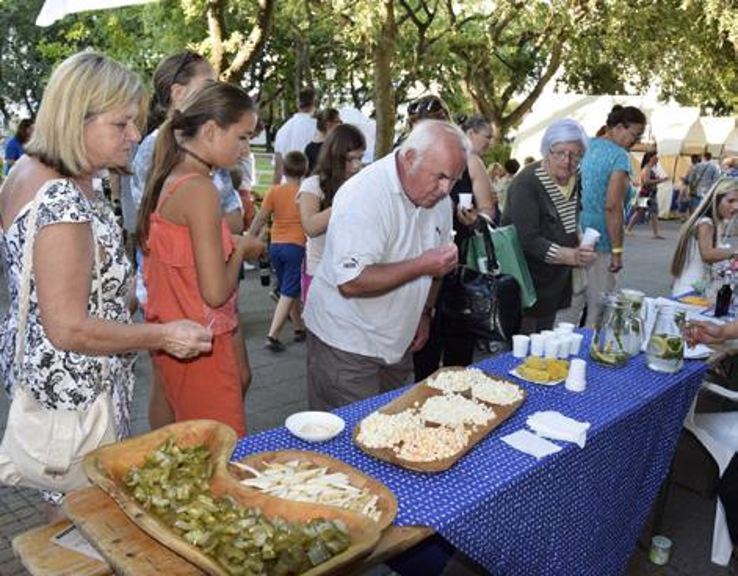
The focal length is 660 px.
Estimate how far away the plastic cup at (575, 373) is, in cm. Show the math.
Edge pixels: (576, 358), (575, 392)
Actual size ~ 12.2 cm
Size in the image = sqrt((576 - 575)**2 + (392 - 358)**2) = 34 px
Distance from the camera = focal length * actual size / size in the image = 660 * 12.2 / 34 = 236.8 cm
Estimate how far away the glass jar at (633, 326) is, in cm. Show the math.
Edge pixels: (627, 288), (635, 355)
Actual size ~ 26.8 cm
Size in the image = sqrt((635 - 627)**2 + (355 - 288)**2) = 67 px
Distance from the camera = focal length * actual size / size in the image = 660 * 26.8 / 67 = 264.0 cm
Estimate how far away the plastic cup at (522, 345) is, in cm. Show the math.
Edge pixels: (520, 334), (520, 358)
Actual size ~ 9.9 cm
Size in the image = 358 - 334 = 24 px
Distance from the camera = focal length * actual size / size in the image = 660 * 9.9 / 24 = 272.2 cm
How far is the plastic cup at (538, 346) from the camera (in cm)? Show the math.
Edge pixels: (537, 333), (537, 356)
Actual size ~ 9.4 cm
Size in the image = 356 - 333 = 23 px
Distance from the camera = focal length * actual size / size in the image = 660 * 9.4 / 23 = 269.7 cm
